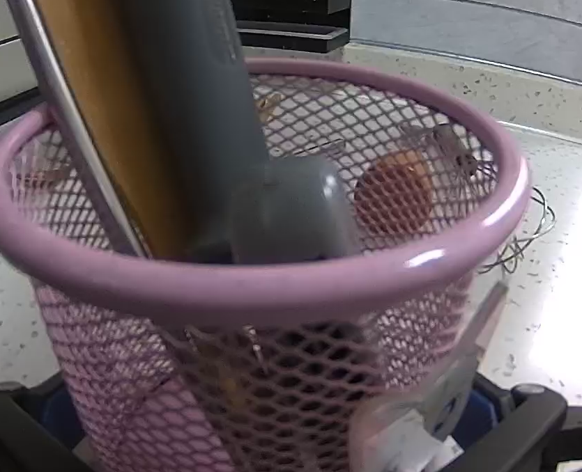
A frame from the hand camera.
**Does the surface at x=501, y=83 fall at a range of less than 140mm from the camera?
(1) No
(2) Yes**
(1) No

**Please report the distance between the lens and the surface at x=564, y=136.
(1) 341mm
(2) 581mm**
(1) 341mm

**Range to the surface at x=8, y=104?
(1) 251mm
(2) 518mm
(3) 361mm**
(3) 361mm

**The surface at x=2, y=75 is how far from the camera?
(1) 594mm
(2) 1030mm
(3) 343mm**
(3) 343mm

